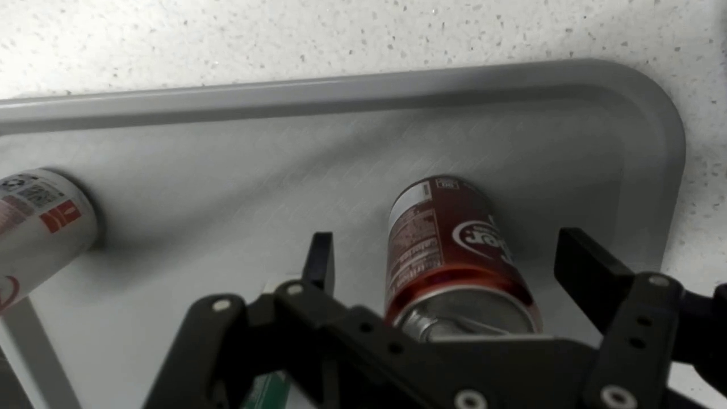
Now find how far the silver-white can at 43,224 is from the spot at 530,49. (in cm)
~26.1 centimetres.

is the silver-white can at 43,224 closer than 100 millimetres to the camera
No.

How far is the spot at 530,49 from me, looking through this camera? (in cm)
~20.4 centimetres.

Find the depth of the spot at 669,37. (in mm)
~198 millimetres.

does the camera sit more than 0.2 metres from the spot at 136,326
Yes.

